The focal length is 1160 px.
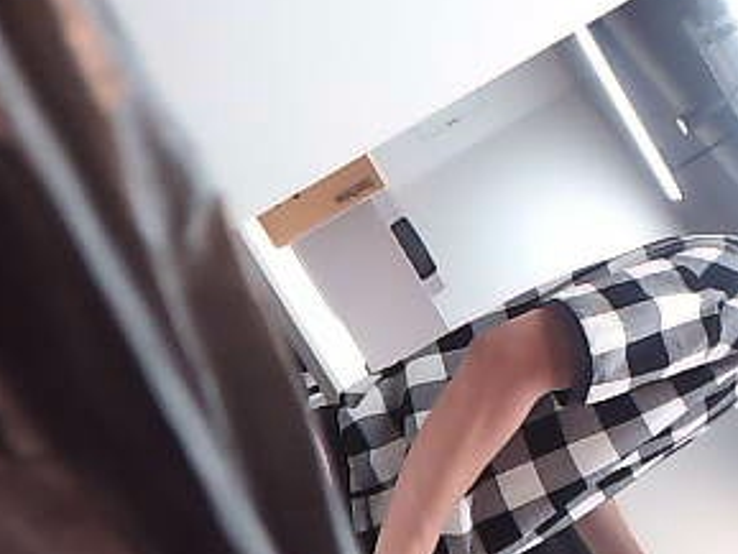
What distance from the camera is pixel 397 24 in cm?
213.8

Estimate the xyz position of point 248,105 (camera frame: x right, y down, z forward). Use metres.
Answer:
(-0.215, -0.311, 2.149)

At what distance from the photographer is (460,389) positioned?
1.19 metres

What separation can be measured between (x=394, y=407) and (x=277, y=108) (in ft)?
3.27

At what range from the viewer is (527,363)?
3.877 ft

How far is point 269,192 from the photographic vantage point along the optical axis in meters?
2.28

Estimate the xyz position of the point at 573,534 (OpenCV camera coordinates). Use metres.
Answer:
(0.562, 0.713, 3.184)

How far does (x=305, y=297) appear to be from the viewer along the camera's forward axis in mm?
3724

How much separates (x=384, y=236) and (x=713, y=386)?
264.7 centimetres

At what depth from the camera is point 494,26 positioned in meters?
2.21

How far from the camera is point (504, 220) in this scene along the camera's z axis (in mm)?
6004

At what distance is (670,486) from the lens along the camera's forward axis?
17.393 ft

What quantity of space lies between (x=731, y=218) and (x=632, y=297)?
487.5cm

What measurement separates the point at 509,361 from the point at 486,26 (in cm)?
116.5

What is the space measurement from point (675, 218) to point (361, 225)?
2.68 m

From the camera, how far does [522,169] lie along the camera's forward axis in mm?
6186

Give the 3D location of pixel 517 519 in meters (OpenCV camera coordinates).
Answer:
(0.163, 0.269, 1.283)
